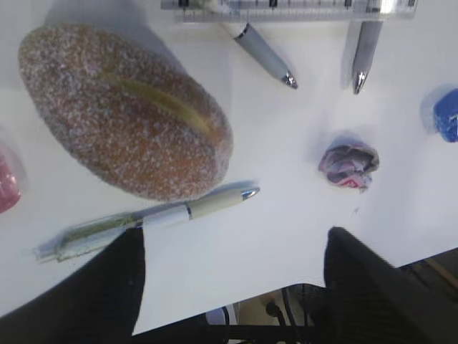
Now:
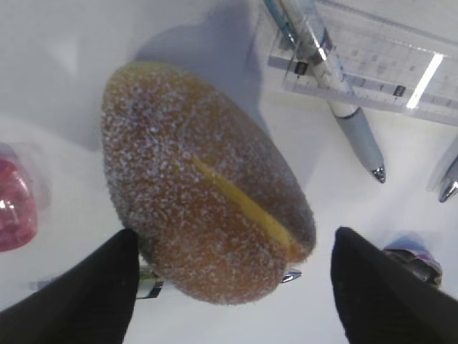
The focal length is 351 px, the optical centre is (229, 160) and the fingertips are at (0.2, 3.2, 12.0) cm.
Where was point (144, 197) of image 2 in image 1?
[73, 113]
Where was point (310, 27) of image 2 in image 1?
out of view
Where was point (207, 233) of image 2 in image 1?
[132, 124]
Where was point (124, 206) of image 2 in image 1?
[62, 128]
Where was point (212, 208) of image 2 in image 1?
[127, 103]
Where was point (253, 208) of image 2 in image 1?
[159, 96]
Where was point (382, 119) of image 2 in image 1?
[275, 32]
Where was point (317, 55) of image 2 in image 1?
out of view
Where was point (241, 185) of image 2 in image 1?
[141, 77]
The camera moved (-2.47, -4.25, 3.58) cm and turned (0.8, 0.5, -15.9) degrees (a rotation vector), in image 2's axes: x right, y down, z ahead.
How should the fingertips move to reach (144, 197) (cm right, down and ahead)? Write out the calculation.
Match in image 1: (73, 113)
Lens distortion: small
Corrected for the turn = (73, 113) rotated by (-0.8, -0.5, 15.9) degrees = (88, 76)
Shift in y = 76 - 197 = -121 px
Pixels from centre = 76 - 160 = -84 px
Depth = (focal length * move down - pixels from centre * move ahead) / shift = (351 * (-4.25) - (-84) * 3.58) / (-121) = (-1491.75 - (-300.72)) / (-121) = -1191.03 / (-121) = 9.8 cm
Right of the camera = (x - centre x) * depth / focal length = (144 - 229) * 9.8 / 351 = -2.4 cm
Down from the camera = (y - centre y) * depth / focal length = (197 - 160) * 9.8 / 351 = 1.0 cm
Offset = (right, down, depth) - fingertips = (-2.4, 1.0, 9.8) - (0.2, 3.2, 12.0) = (-2.6, -2.2, -2.2) cm
Would closing now pinch that exact spot? no
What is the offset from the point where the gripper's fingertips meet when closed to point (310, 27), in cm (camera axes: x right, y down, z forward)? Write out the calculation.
Match in image 1: out of view, so can't triangulate
Depth by eye ≈ 13.3 cm
Right of the camera = (x - centre x) * depth / focal length = (310 - 229) * 13.3 / 351 = 3.1 cm
Down from the camera = (y - centre y) * depth / focal length = (27 - 160) * 13.3 / 351 = -5.0 cm
Offset = (right, down, depth) - fingertips = (3.1, -5.0, 13.3) - (0.2, 3.2, 12.0) = (2.9, -8.2, 1.3) cm
Would closing now pinch that exact spot? no
